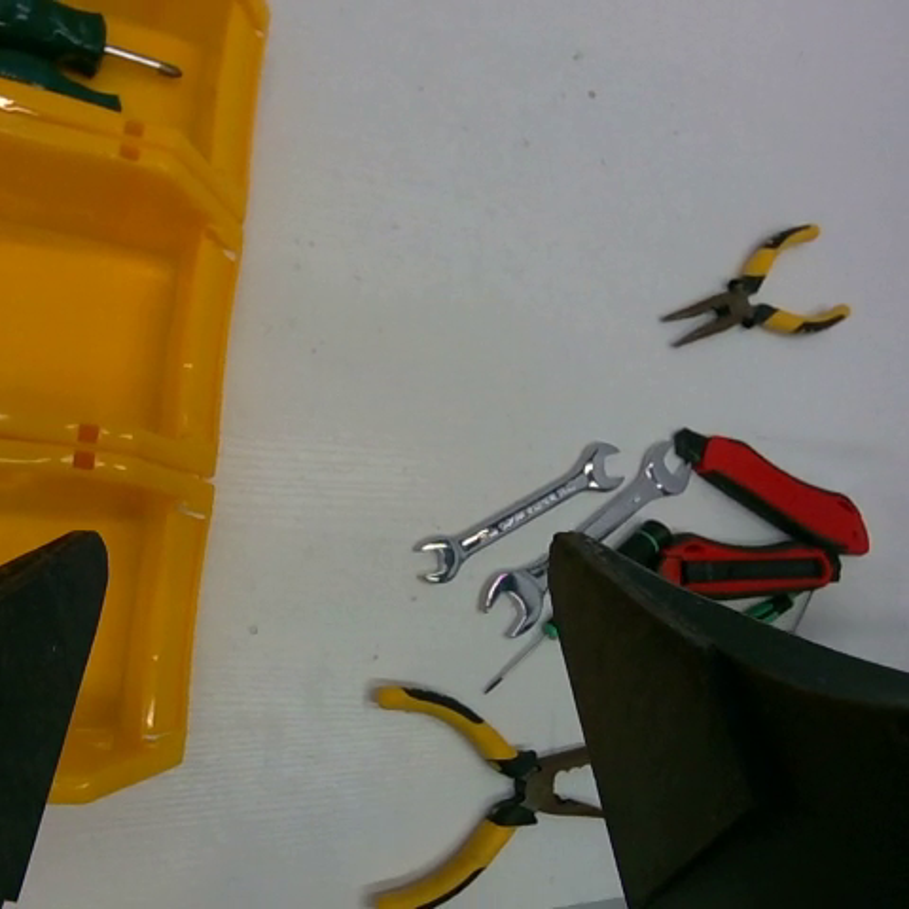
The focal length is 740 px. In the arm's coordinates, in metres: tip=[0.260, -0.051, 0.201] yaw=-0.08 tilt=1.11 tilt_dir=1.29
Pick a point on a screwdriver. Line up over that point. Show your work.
Screwdriver: pixel (48, 29)
Where the gripper would land: (190, 574)
Gap right in the picture ≈ -0.072 m
Gap up in the picture ≈ 0.237 m
Picture right, in the arm's axes = (cos(yaw), sin(yaw)) = (cos(-0.08), sin(-0.08)) = (0.997, -0.080)
Picture up, in the arm's axes = (-sin(yaw), cos(yaw)) = (0.080, 0.997)
Move = gap right × picture right + gap up × picture up = -0.072 × (0.997, -0.080) + 0.237 × (0.080, 0.997) = (-0.053, 0.242) m
Target = tip + move = (0.260, -0.051) + (-0.053, 0.242) = (0.207, 0.191) m
Distance to move = √((-0.053)² + 0.242²) = 0.248 m
Lined up before moving (within 0.02 m)? 0.248 ≥ 0.02, so no
